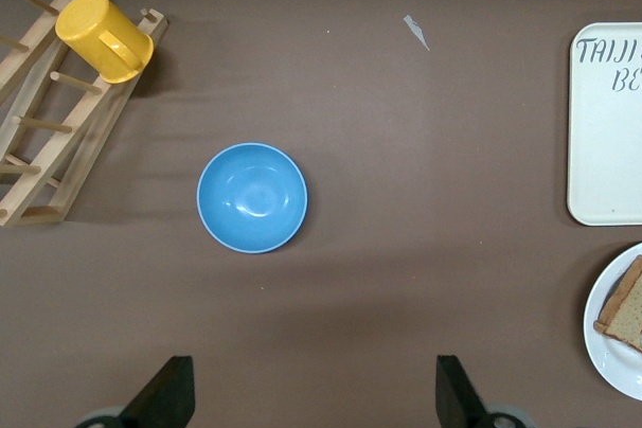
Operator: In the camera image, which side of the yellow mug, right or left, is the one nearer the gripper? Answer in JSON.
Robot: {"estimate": "right"}
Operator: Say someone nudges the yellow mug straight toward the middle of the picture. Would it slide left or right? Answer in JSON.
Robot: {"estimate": "right"}
